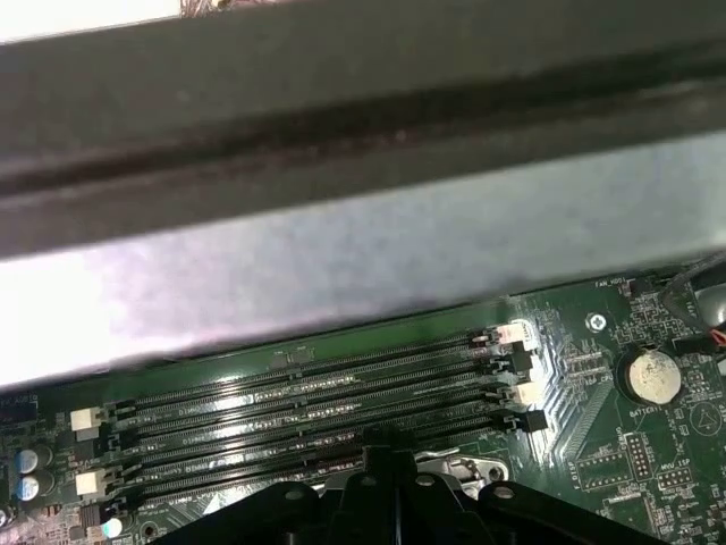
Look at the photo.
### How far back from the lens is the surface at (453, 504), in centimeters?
Estimated at 9.8 centimeters.

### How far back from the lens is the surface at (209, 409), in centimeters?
Estimated at 16.6 centimeters.

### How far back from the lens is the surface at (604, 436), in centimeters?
Estimated at 17.0 centimeters.

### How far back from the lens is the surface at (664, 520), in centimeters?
Estimated at 16.5 centimeters.

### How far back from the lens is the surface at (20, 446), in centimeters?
Estimated at 16.3 centimeters.

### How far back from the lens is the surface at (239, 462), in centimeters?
Estimated at 16.4 centimeters.

